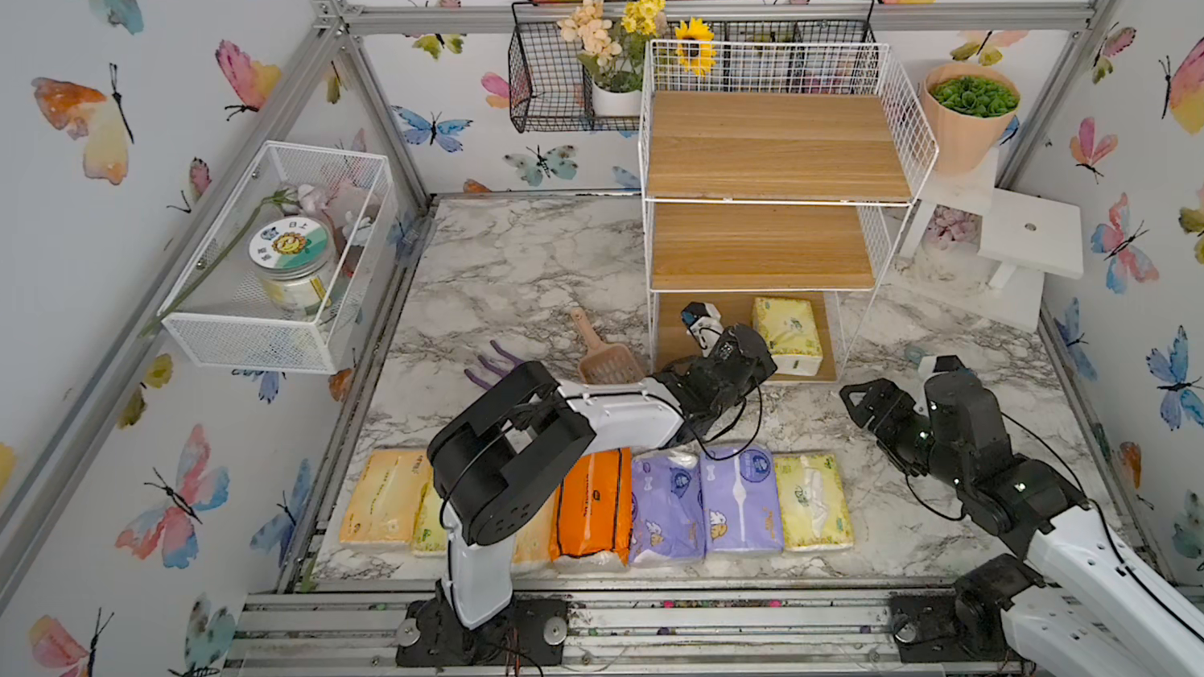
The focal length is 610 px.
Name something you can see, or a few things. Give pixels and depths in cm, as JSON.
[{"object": "aluminium base rail", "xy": [939, 633], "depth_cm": 74.3}, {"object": "pink pot green plant", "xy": [967, 112], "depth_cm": 85.2}, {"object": "white small stand", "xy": [1026, 239], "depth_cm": 95.4}]
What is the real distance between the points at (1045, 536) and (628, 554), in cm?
47.4
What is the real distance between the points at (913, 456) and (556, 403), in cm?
42.0
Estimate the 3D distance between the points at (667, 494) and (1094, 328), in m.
0.779
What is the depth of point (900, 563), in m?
0.807
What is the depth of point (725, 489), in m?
0.808
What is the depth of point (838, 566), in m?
0.803
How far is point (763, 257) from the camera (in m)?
0.816
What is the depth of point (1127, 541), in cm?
82.2
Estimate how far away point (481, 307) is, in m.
1.067
